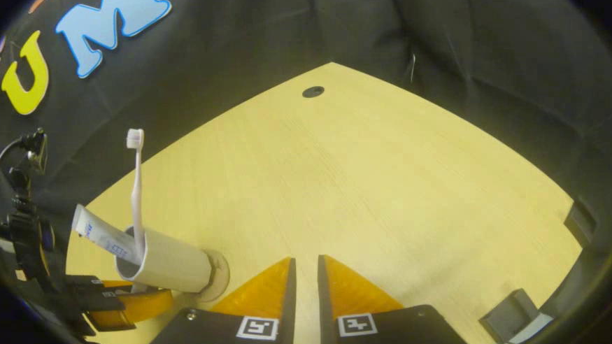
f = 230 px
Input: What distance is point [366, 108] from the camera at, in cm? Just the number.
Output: 40.2
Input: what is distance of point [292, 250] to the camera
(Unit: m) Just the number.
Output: 0.256
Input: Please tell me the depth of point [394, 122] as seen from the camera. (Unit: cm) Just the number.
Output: 35.9
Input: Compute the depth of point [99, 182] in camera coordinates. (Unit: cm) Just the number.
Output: 50.3
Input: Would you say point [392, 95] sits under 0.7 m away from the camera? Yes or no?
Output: yes
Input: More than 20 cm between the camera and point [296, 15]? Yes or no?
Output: yes
